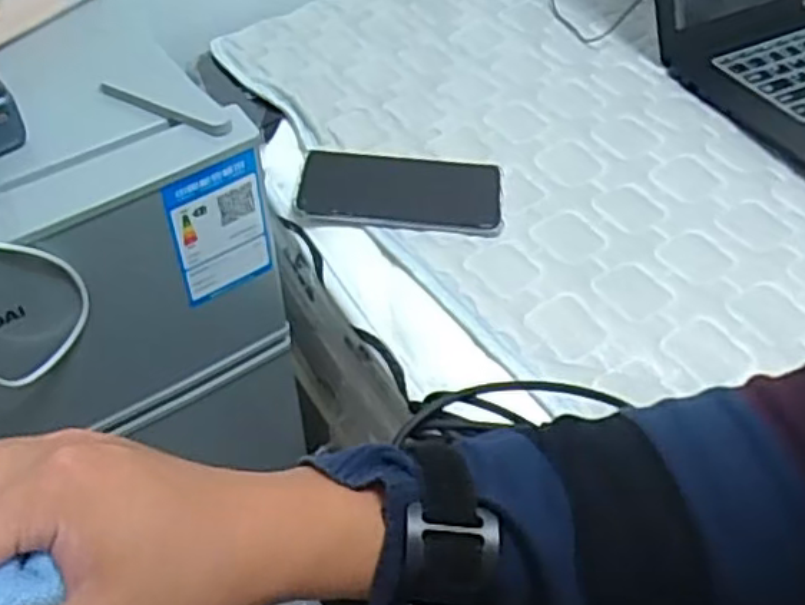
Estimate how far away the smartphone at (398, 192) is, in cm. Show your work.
Edges: (297, 187), (502, 204)
Real size across the line of sight: about 16.8 cm
Size in the image = sqrt((502 - 297)^2 + (204 - 187)^2) = 206 px
Focal length: about 840 px
Depth = focal length * real size / size in the image = 840 * 16.8 / 206 = 68.5 cm
